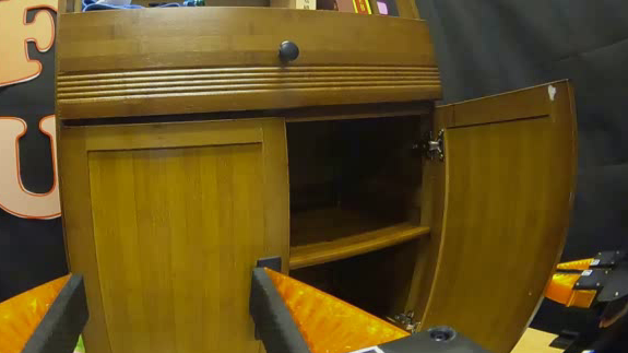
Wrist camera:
Find the real distance, not the image one, between pixel (240,214) and pixel (367,62). In cm, please. It's about 29.7 cm.
Distance, pixel (157,258) to pixel (72,162)? In cm, please. It's about 17.2 cm.
Please report how much more distance separates the camera from pixel (367,62) than from pixel (276,14). In cm, please. Depth difference is 6.4 cm.
How far away from the viewer does pixel (240,214) sit? In cm, please. Depth: 43.5 cm.
